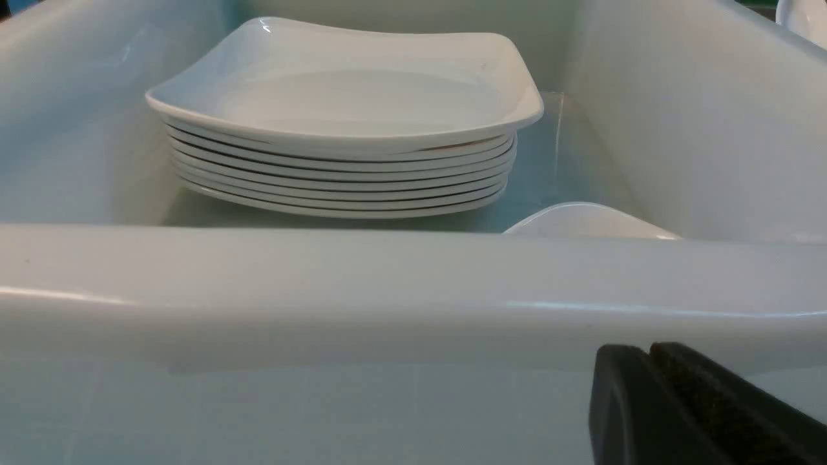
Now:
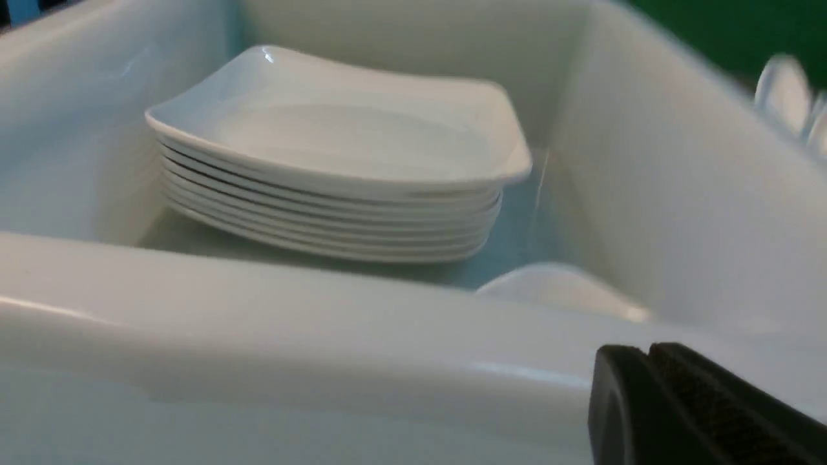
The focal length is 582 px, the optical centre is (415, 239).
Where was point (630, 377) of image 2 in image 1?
on the gripper
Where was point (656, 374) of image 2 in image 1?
on the gripper
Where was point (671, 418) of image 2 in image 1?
on the gripper
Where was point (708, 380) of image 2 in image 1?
on the gripper
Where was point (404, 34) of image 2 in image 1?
out of view
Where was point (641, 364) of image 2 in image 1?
on the gripper
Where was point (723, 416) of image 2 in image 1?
on the gripper
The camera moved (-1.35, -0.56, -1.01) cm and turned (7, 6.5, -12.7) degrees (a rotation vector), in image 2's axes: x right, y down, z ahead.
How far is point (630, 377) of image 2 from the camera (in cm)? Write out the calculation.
In image 1: it moves with the camera, so can't triangulate
Depth by eye ≈ 10.2 cm
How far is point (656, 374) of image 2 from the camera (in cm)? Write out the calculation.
In image 1: it moves with the camera, so can't triangulate
Depth by eye ≈ 10.2 cm
